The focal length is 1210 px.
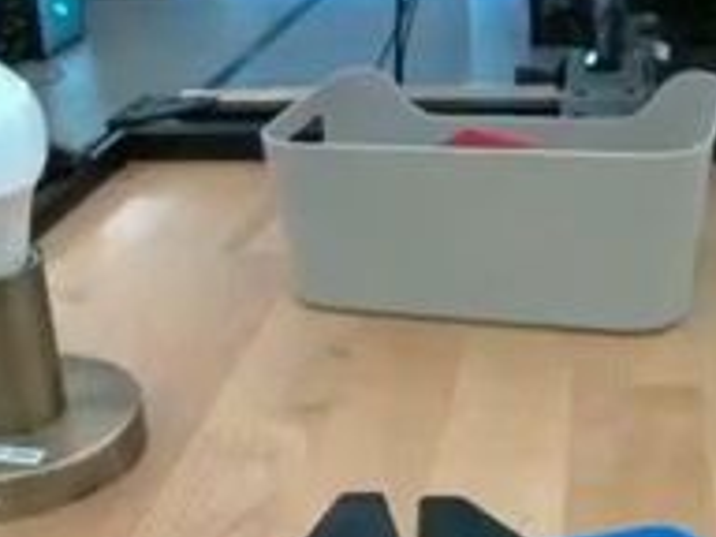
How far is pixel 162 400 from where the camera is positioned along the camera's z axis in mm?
491

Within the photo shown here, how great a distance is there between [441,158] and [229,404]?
5.33 inches

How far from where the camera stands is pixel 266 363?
1.704ft

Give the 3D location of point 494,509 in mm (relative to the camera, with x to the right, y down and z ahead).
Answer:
(45, 82, 409)

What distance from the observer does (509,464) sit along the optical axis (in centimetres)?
43.4

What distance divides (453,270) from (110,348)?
0.157 m

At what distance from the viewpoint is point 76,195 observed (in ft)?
2.380

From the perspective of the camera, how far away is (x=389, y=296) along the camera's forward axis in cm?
54.9

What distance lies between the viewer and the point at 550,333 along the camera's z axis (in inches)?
20.94

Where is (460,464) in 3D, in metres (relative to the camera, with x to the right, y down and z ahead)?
(0.036, 0.071, 0.438)

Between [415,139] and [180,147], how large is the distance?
21.7 centimetres

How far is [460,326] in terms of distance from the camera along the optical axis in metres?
0.541

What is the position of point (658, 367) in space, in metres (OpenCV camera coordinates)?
(0.121, 0.041, 0.498)

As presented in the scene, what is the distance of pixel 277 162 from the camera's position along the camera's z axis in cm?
53.7

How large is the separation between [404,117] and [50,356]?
0.880 feet

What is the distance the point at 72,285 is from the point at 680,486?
0.329 m

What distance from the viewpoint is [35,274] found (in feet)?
1.405

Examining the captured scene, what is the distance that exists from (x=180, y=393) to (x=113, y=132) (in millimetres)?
346
